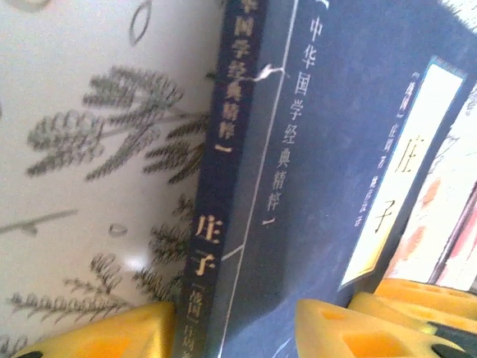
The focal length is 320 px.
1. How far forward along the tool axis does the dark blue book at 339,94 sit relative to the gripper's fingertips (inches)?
0.4 in.
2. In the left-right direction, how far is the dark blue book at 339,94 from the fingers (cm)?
Right: 2.5 cm.
